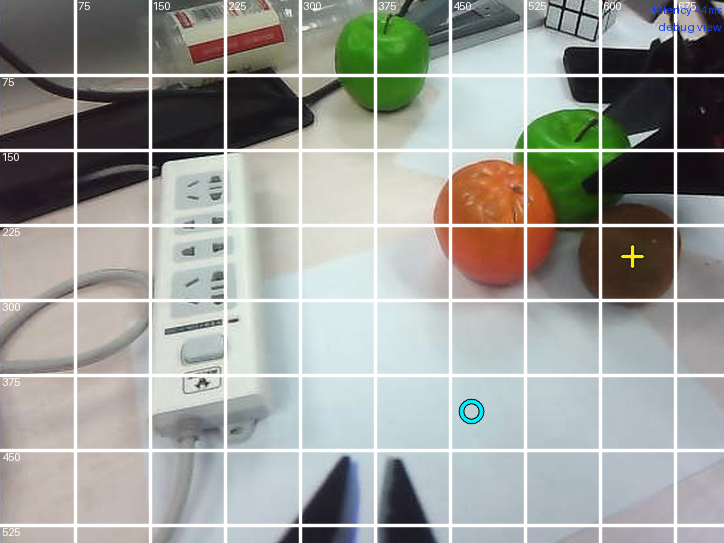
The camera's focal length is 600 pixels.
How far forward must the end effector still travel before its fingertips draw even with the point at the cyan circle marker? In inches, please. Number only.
7.0
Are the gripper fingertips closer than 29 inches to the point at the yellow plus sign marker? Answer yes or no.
Yes
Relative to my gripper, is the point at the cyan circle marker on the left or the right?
right
